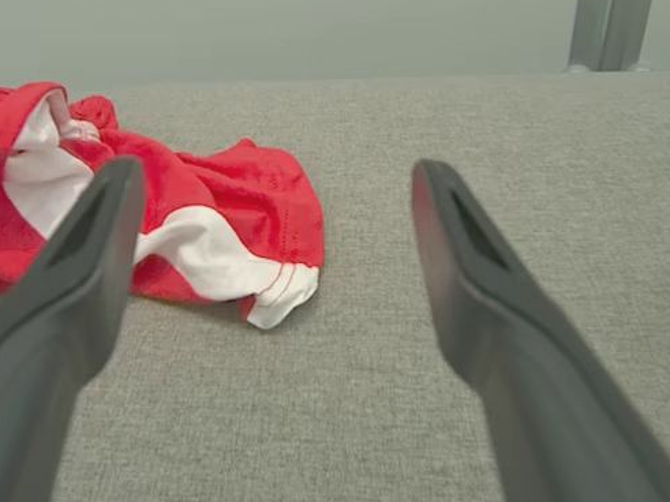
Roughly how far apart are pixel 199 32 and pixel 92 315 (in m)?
0.712

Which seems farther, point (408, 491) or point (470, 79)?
point (470, 79)

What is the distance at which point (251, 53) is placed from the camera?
0.749m

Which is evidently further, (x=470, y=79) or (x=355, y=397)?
(x=470, y=79)

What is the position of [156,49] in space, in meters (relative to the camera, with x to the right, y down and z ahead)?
(-0.210, -0.236, 0.748)

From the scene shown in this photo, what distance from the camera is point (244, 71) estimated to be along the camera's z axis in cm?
76.3

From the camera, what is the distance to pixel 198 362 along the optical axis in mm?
255

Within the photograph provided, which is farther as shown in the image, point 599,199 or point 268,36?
point 268,36

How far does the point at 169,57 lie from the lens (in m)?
0.755

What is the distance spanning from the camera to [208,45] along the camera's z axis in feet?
2.437

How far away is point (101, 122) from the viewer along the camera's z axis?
367 mm

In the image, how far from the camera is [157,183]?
29.9 centimetres

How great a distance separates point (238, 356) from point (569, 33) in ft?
2.036

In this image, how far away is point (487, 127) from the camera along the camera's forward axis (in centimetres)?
38.2

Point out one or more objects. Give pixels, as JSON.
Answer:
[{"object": "shorts", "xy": [40, 209]}]

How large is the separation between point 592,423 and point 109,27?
769 millimetres

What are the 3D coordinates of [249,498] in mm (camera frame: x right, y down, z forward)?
(-27, 76, 219)

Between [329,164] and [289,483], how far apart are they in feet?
0.580
